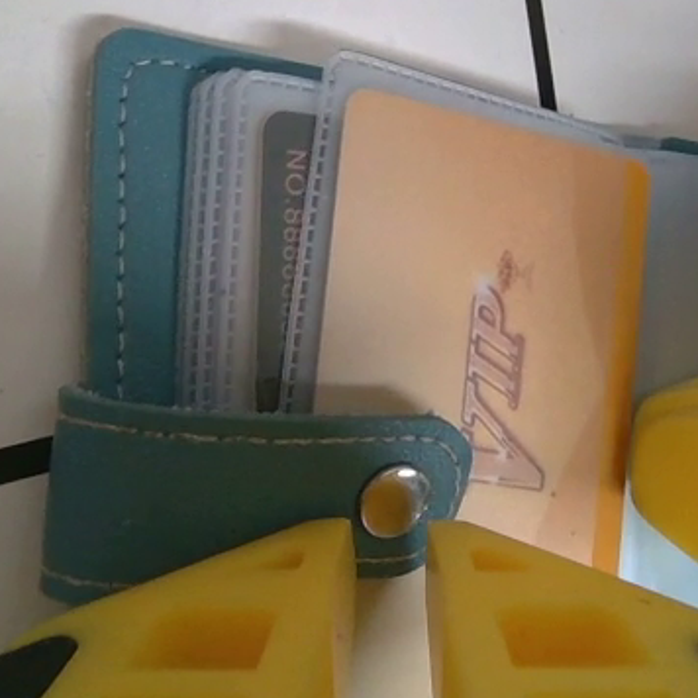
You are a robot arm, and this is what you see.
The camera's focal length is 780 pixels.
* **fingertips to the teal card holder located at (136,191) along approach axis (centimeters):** 1.5
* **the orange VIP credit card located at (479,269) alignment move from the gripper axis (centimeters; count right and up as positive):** (1.2, 2.7)
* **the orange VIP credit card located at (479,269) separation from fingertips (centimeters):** 3.8
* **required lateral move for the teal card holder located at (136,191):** left
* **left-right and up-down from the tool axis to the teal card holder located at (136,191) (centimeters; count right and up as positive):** (-2.9, 4.1)
